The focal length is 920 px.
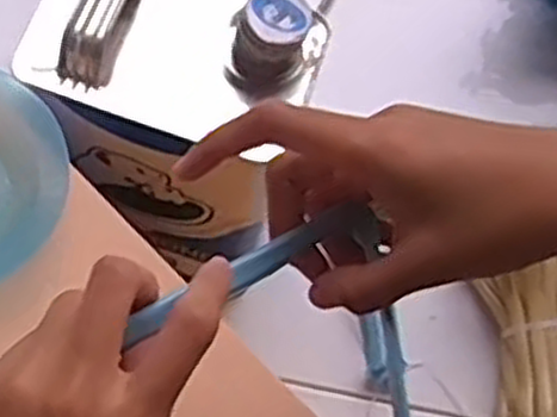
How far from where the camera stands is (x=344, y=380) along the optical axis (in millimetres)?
700

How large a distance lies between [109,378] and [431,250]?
0.379 ft

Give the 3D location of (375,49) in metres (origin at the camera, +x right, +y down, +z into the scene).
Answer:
(0.085, -0.146, 0.884)

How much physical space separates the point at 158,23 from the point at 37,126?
0.358 metres

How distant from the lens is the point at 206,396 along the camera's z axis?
0.444 meters

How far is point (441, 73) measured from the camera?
36.38 inches

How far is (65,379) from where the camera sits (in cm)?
27.5

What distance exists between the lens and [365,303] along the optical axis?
32.6 cm

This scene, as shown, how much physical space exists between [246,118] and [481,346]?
43.5cm

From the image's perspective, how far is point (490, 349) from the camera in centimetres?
70.9

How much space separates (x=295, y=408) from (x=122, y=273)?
18.2 cm

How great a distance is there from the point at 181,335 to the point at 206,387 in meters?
0.169

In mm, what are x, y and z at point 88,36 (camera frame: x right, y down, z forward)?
(-107, -97, 512)

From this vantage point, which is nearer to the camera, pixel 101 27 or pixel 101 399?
pixel 101 399

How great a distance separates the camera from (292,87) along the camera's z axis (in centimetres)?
54.3

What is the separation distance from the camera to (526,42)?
896 millimetres

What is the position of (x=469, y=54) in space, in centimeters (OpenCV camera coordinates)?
(17.7, -14.6, 92.6)

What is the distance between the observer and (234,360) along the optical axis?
0.449m

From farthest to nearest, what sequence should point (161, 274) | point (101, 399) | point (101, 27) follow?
1. point (101, 27)
2. point (161, 274)
3. point (101, 399)

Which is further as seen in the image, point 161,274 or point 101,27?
point 101,27

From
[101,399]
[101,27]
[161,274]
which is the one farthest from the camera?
[101,27]

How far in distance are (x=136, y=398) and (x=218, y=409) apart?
0.549 ft
